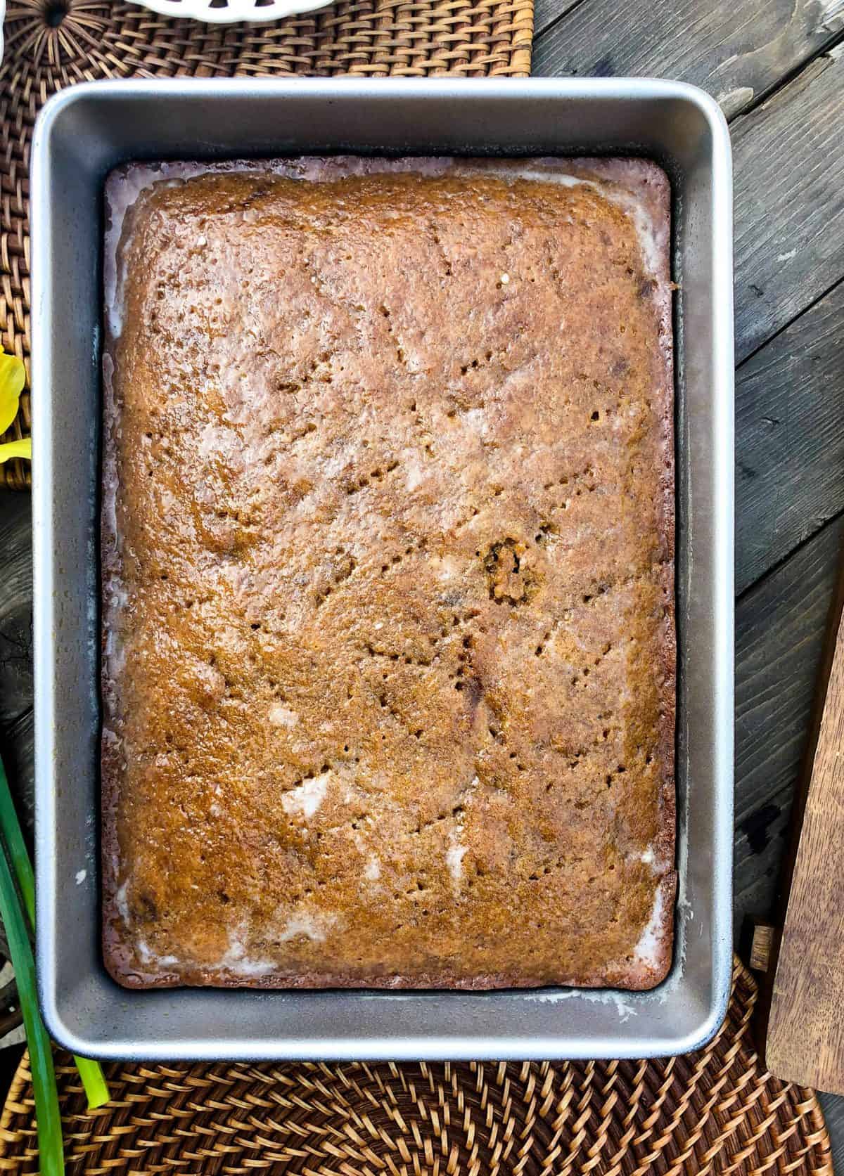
Distance between the browned cake crust @ (391, 578) and the rectangular baking pan @ (74, 552) please
Answer:
0.115 m
Does the browned cake crust @ (391, 578) fit in 0.5 m of space side to side?
Answer:
Yes
Need depth of the rectangular baking pan @ (74, 552) from the camera.
Answer:
0.505 m
